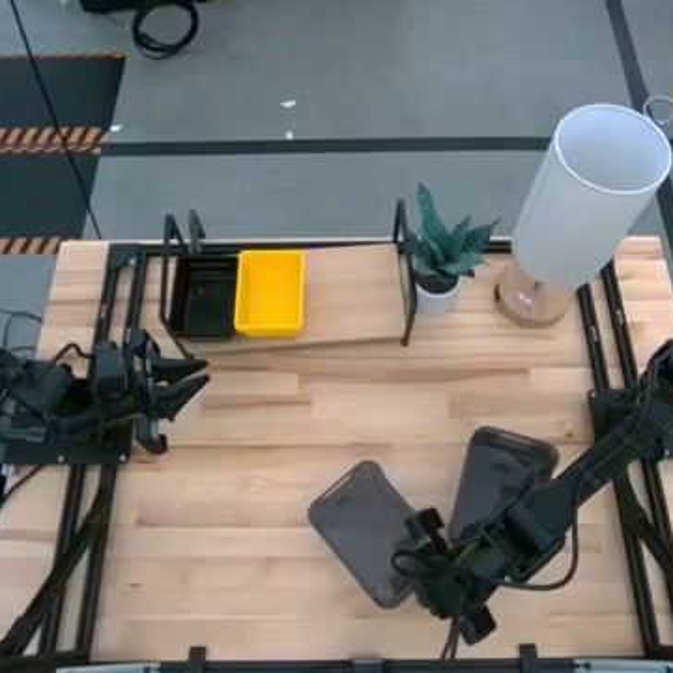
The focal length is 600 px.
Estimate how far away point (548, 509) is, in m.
0.689
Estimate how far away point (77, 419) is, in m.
0.785
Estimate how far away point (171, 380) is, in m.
0.839
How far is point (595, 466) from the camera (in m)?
0.667
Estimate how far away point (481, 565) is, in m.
0.675
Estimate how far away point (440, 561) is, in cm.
77.1
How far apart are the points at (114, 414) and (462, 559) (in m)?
0.481
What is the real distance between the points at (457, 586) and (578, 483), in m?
0.183
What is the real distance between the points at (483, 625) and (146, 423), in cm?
50.9
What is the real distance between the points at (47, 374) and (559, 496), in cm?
62.8
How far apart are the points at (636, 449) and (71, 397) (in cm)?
67.5
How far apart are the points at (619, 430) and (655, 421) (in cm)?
3.8
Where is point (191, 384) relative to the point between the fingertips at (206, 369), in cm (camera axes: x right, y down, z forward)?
-1.5, 1.9, -2.0
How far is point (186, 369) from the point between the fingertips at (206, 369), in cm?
3.3
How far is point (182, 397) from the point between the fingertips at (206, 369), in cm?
4.9
